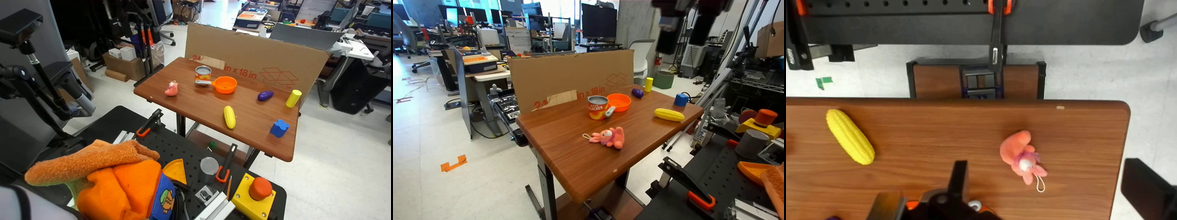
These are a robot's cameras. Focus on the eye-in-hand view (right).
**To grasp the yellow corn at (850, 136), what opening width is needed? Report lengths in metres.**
0.038 metres

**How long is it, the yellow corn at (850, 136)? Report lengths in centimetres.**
9.7 centimetres

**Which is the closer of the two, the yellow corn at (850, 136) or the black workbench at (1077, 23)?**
the black workbench

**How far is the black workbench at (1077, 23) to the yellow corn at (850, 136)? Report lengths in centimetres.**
35.1 centimetres

